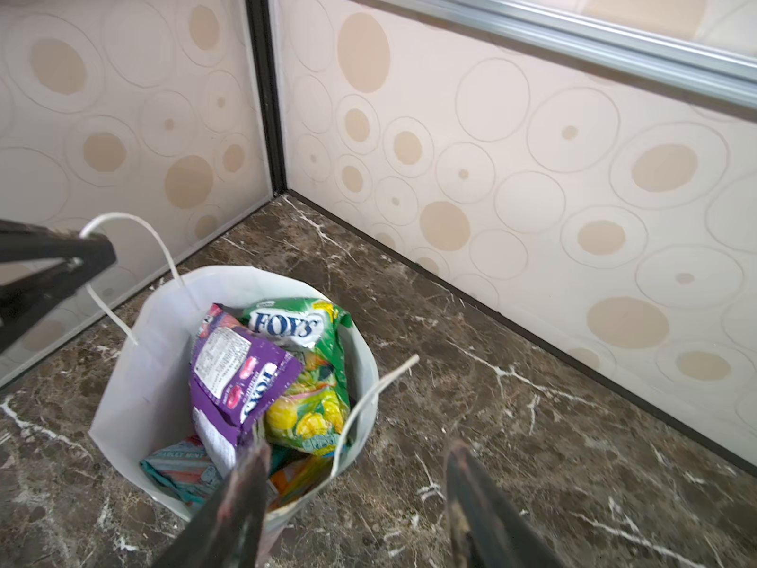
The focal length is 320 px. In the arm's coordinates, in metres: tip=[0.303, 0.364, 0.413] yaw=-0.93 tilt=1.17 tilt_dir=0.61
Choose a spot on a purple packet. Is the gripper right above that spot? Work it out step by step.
Purple packet: at (241, 375)
Spot straight below the gripper: (333, 545)
Offset right in the image ≈ -0.081 m
Offset up in the image ≈ 0.093 m
Image right, in the arm's axes = (cos(yaw), sin(yaw)) = (cos(-0.93), sin(-0.93)) = (0.598, -0.802)
Image up, in the arm's axes = (-sin(yaw), cos(yaw)) = (0.802, 0.598)
Move = offset right × image right + offset up × image up = -0.081 × (0.598, -0.802) + 0.093 × (0.802, 0.598) = (0.026, 0.121) m
Target = tip + move = (0.303, 0.364) + (0.026, 0.121) = (0.329, 0.485) m
Length of the move = √(0.026² + 0.121²) = 0.124 m
Lined up (within 0.02 m)? 0.124 ≥ 0.02, so no
